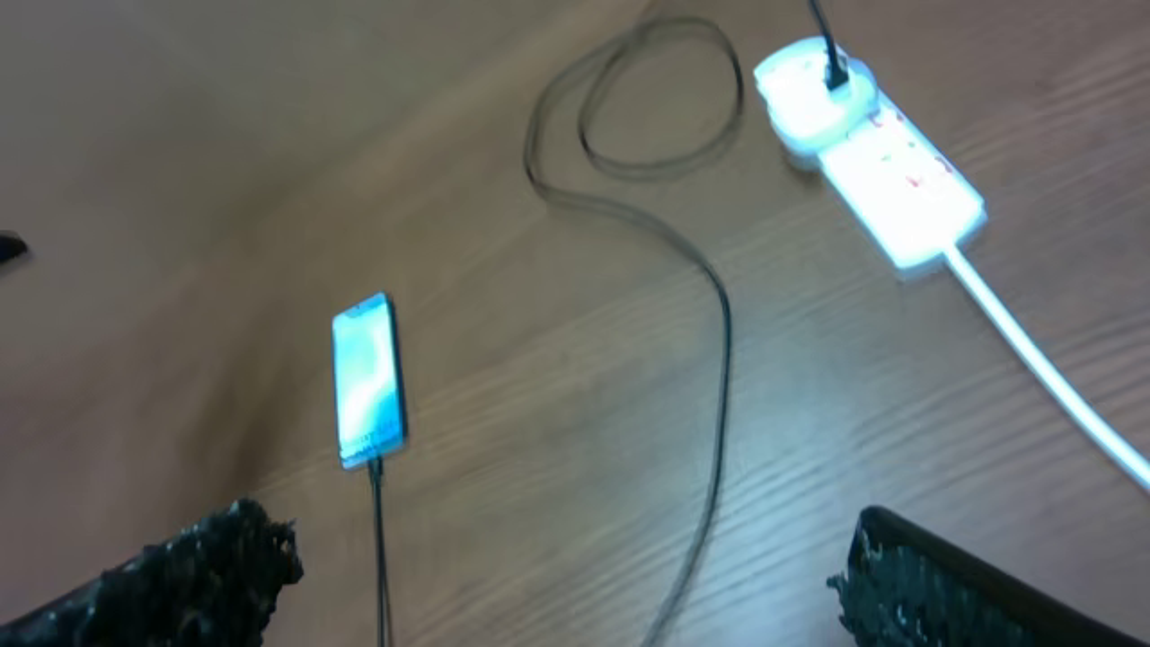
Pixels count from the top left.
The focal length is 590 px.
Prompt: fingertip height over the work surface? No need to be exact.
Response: 0.32 metres

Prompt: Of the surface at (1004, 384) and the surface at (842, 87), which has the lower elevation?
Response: the surface at (1004, 384)

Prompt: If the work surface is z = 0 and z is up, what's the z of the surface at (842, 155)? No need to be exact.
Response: 0.03 metres

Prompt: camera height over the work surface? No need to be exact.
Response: 0.41 metres

